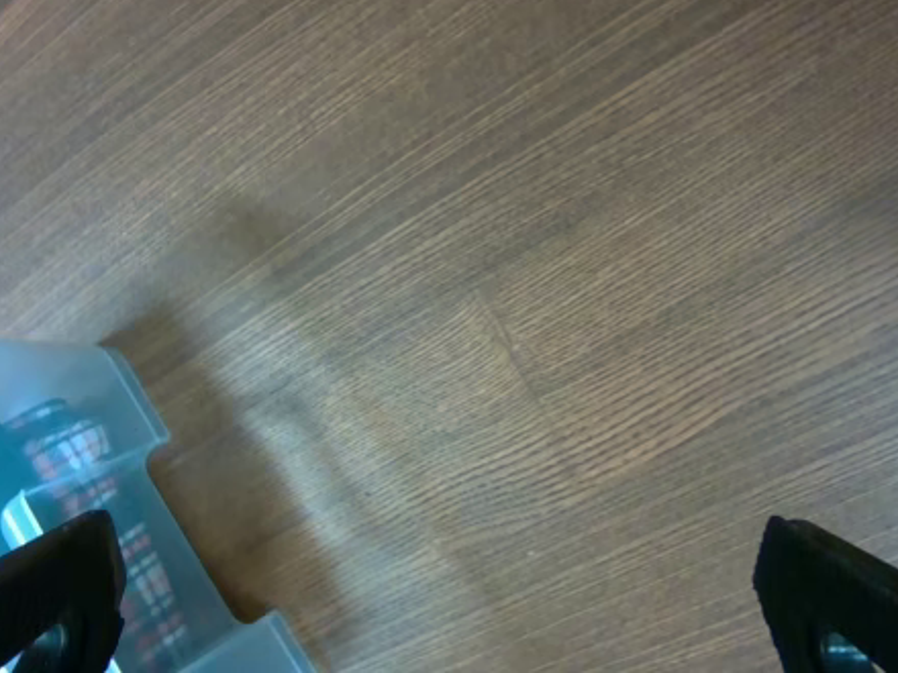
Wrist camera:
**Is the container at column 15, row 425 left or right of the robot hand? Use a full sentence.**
Relative to the end effector, the container falls on the left.

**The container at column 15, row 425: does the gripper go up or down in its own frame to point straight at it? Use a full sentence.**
In the gripper frame, pointing straight at the container at column 15, row 425 requires the gripper to move down.

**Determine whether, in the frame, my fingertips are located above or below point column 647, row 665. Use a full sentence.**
In the frame, the fingertips are above point column 647, row 665.

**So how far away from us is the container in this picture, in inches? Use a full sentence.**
From where the picture was taken, the container is about 11.1 in away.

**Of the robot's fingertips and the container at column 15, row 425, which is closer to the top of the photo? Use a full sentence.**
The container at column 15, row 425 is nearer the top of the photo than the robot's fingertips.

